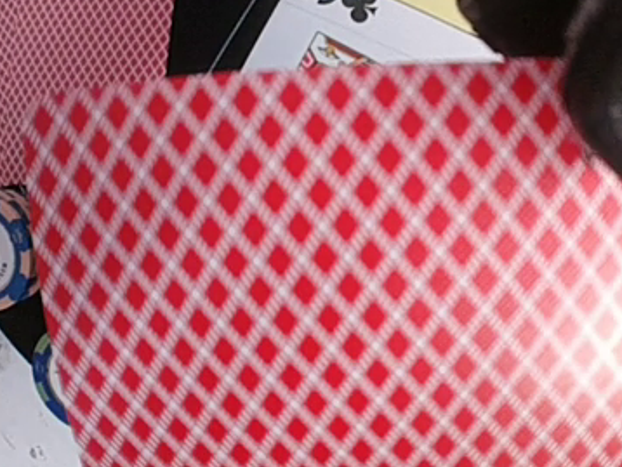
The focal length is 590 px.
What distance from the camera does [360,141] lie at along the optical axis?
48mm

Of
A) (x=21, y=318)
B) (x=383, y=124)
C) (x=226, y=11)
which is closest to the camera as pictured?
(x=383, y=124)

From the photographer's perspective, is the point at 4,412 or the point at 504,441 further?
the point at 4,412

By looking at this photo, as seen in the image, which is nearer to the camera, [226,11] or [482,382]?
[482,382]

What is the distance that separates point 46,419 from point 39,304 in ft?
0.162

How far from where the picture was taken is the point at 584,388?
0.050 metres

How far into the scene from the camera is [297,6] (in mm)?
182

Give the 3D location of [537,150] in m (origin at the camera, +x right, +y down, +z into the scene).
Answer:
(0.019, -0.007, 0.047)

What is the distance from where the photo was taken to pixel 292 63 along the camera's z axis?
7.28 inches

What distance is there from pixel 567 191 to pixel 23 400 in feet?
0.754

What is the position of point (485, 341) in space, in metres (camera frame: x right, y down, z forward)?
(0.015, 0.010, 0.050)

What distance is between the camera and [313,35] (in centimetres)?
18.3

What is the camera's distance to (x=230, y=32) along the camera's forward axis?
18.5 centimetres

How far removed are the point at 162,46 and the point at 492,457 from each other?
0.570ft

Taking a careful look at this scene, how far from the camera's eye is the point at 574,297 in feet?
0.158

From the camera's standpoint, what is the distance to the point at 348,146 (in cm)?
4.8

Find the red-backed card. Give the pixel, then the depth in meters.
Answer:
(362, 339), 0.050 meters

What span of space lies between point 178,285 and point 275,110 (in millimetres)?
18
